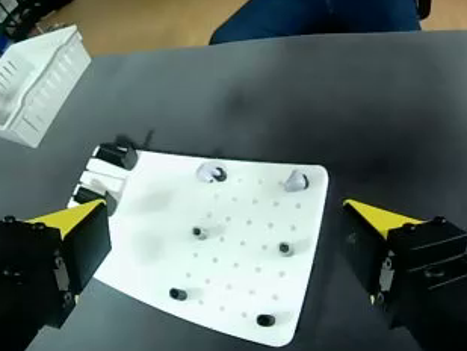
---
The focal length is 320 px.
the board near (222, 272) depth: 26.8 cm
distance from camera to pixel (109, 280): 30.4 cm
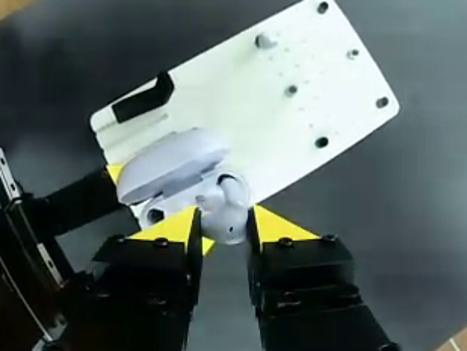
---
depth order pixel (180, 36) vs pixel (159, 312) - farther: Pixel (180, 36)
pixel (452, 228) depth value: 32.4 cm
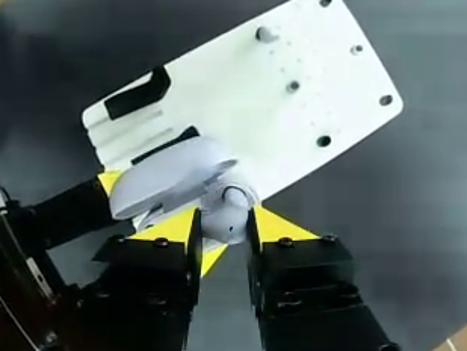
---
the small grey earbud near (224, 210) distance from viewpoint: 11.9 cm
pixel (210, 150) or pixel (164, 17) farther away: Pixel (164, 17)
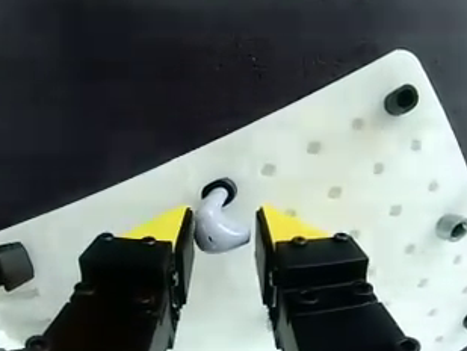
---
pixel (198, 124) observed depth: 13.6 cm
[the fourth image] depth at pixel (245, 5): 13.0 cm
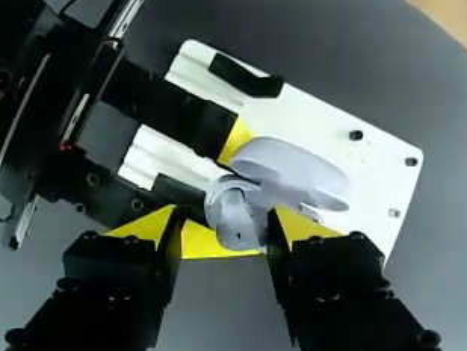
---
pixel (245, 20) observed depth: 30.8 cm
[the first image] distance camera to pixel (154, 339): 26.3 cm
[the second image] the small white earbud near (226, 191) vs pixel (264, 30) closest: The small white earbud near (226, 191)
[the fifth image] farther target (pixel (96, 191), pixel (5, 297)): Pixel (5, 297)
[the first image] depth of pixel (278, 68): 36.2 cm
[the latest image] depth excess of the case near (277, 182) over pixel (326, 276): 2.8 cm
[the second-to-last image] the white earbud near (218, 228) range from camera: 9.2 cm
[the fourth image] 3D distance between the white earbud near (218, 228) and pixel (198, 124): 5.9 cm
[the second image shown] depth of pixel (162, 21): 31.4 cm
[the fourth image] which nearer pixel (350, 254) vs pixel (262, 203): Pixel (350, 254)
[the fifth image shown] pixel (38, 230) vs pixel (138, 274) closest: Pixel (138, 274)
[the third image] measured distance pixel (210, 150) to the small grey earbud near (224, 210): 2.5 cm
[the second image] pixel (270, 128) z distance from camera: 31.3 cm
